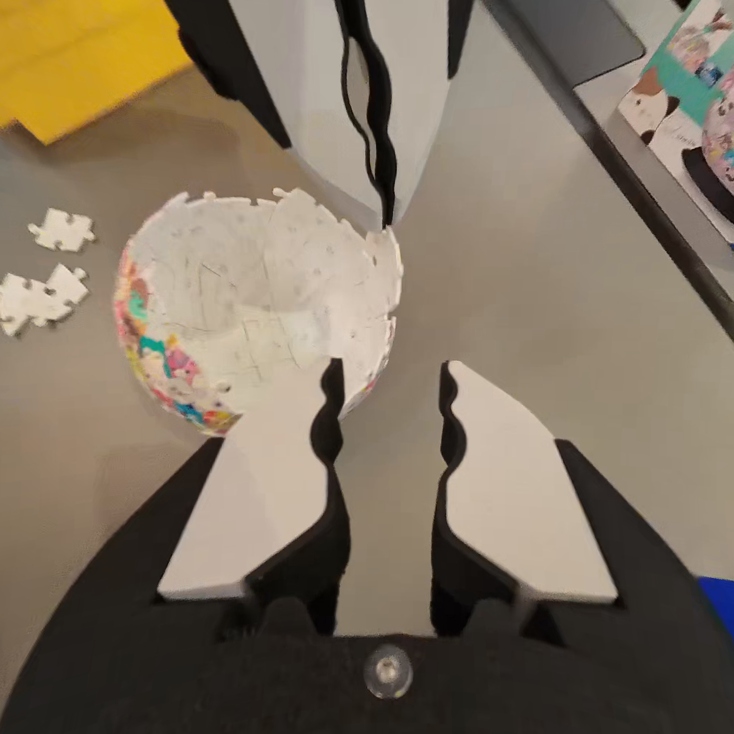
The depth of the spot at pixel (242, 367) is 226 mm.
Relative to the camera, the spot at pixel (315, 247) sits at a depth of 223 mm.
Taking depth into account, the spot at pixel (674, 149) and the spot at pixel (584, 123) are 76 mm apart.
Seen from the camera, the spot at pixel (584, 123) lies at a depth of 349 mm.
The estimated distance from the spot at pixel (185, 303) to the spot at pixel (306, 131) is 97 mm.
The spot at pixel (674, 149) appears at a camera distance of 327 mm.
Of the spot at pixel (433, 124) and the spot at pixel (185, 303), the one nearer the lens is the spot at pixel (433, 124).
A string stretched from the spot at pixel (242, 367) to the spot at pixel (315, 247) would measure 77 mm.
